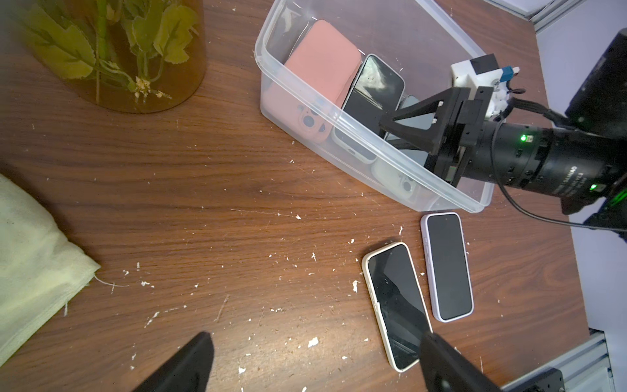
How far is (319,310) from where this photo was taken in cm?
27.1

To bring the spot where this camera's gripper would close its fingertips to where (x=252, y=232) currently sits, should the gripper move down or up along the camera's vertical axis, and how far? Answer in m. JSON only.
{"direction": "up", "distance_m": 0.025}

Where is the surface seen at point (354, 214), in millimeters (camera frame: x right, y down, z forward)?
(58, 7, 307)

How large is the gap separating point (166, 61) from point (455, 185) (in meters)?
0.303

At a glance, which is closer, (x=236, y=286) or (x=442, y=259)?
(x=236, y=286)

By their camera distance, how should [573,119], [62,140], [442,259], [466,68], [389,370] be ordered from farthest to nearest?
[442,259], [389,370], [466,68], [62,140], [573,119]

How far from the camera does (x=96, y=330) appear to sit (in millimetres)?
196

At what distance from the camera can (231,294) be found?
9.39 inches

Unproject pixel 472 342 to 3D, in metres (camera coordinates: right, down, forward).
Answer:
(0.254, 0.200, 0.351)

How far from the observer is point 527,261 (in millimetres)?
435

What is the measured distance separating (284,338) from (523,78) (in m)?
0.749

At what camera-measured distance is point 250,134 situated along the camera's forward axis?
0.880 feet

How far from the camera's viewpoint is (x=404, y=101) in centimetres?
34.8

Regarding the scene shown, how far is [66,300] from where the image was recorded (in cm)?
18.7

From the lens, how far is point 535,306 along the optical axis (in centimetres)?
42.3

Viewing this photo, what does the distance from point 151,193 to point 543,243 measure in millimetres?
702

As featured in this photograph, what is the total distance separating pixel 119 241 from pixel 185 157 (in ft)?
0.320

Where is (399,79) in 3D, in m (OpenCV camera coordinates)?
(0.133, -0.187, 0.340)

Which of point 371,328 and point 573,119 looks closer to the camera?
point 573,119

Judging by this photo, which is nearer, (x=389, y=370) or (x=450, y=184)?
(x=450, y=184)

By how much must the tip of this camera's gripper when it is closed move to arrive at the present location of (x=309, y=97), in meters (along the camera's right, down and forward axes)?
(-0.004, -0.140, 0.095)

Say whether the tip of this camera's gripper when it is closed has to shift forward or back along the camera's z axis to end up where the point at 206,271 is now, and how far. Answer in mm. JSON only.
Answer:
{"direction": "forward", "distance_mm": 137}

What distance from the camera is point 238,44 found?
0.909 feet

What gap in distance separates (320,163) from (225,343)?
0.225 m

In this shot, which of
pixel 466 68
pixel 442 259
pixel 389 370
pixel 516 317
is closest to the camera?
pixel 466 68

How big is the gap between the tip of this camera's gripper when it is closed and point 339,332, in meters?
0.207

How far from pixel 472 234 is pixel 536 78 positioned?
478mm
